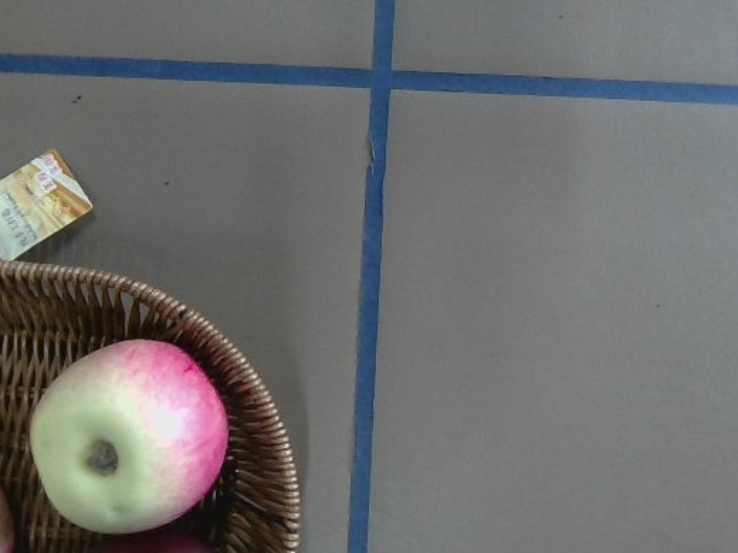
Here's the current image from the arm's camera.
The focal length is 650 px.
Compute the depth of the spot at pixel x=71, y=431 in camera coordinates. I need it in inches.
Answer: 10.3 inches
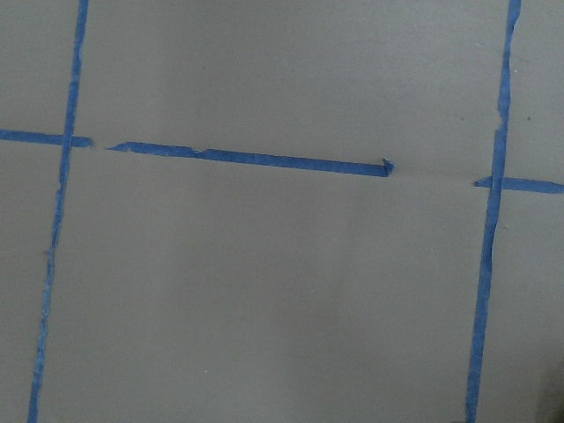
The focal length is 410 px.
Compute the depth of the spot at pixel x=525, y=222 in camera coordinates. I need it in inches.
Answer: 13.5 inches
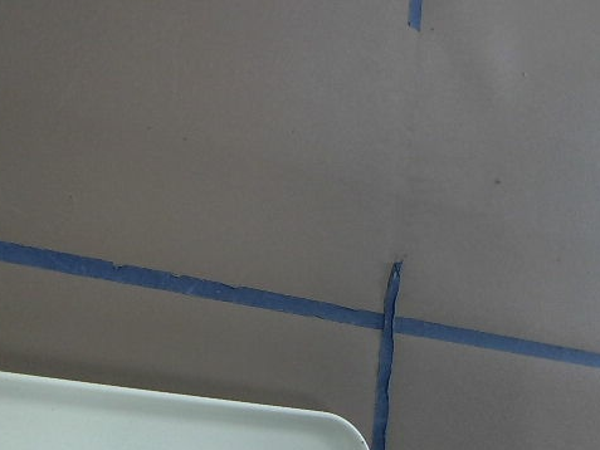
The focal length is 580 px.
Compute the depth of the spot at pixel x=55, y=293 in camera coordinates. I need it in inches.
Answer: 11.3 inches
